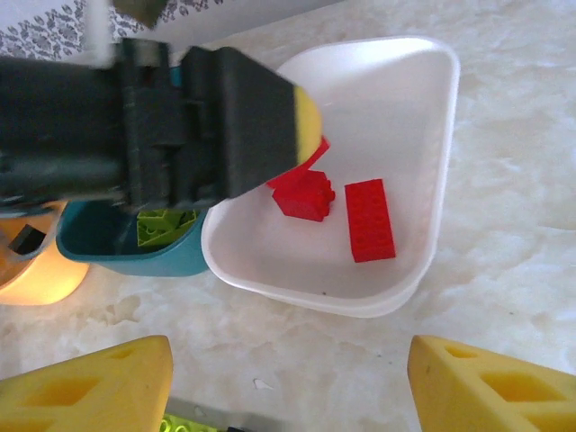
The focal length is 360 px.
Relative to the camera, the spot at x=17, y=296 sits at a depth of 32.7 cm.
Looking through the camera, the spot at x=294, y=272 is about 29.3 cm away.
Seen from the camera, the spot at x=530, y=131 lies at a depth of 29.1 cm.
Between the spot at x=142, y=400 and the spot at x=427, y=155, the lens is nearest to the spot at x=142, y=400.
Comparing the spot at x=542, y=411 and the spot at x=438, y=346, the smaller distance from the camera belongs to the spot at x=542, y=411.
A straight line from the spot at x=142, y=400 to the spot at x=294, y=272 would be 22.0 cm long.
